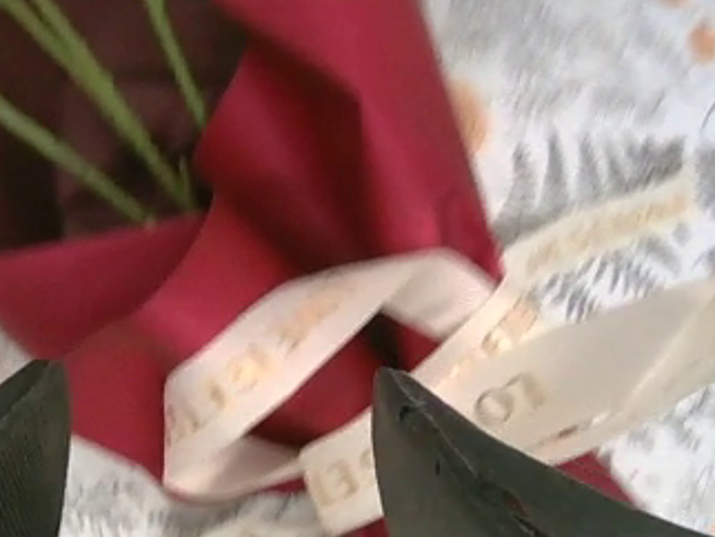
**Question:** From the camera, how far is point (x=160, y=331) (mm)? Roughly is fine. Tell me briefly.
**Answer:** Estimated at 226 millimetres.

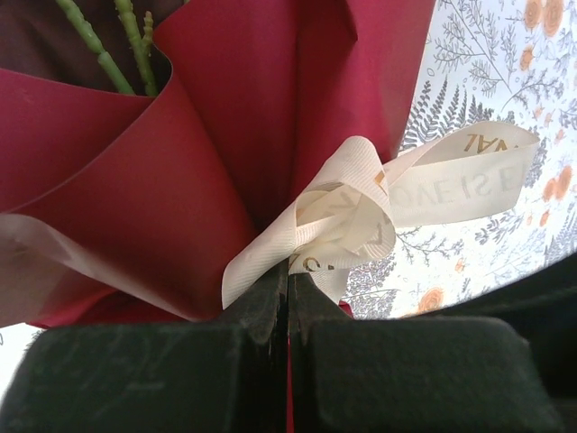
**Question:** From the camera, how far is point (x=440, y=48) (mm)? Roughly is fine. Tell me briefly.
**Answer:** Estimated at 258 millimetres.

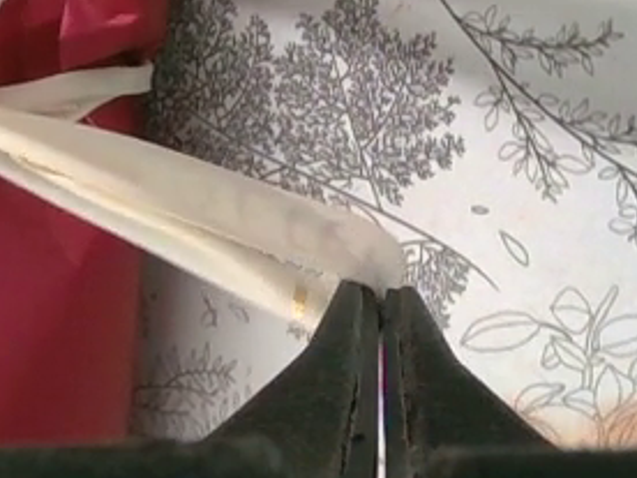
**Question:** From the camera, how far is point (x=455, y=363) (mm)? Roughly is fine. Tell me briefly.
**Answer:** Estimated at 105 millimetres.

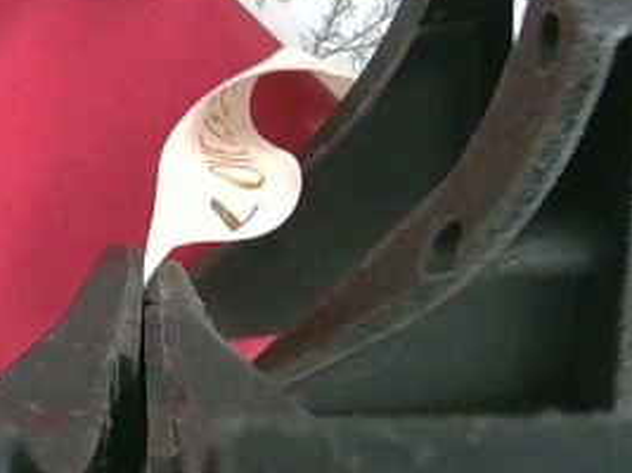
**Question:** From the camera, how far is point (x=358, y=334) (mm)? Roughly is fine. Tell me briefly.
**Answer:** Estimated at 148 millimetres.

